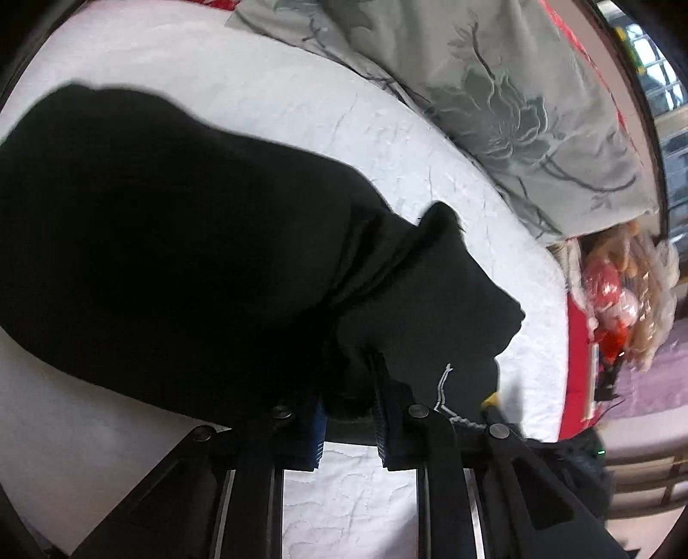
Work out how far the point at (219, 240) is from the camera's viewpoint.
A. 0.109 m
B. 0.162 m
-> A.
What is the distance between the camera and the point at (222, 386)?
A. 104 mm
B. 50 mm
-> A.
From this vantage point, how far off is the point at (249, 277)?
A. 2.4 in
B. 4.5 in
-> B.
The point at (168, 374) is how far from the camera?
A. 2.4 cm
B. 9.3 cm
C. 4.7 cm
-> B.
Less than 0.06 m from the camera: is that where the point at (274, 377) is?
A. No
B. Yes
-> A.
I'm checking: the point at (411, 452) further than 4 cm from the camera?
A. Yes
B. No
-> A.
